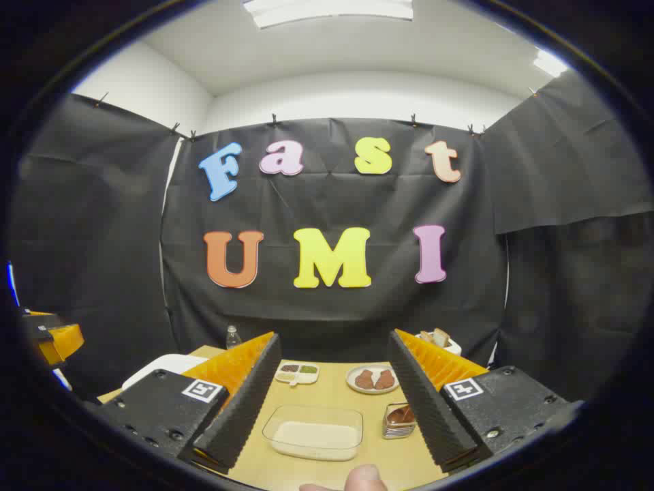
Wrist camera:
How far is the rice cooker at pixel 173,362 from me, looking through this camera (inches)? Around 17.5 inches.
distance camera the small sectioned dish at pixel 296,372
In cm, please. Around 69.6 centimeters.
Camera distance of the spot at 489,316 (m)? Around 0.870 meters.
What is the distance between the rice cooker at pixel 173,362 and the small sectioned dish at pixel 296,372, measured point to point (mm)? Around 455 millimeters.
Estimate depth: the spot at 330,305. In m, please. Around 0.959 meters.
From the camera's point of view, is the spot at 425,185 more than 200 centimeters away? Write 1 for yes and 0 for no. 0
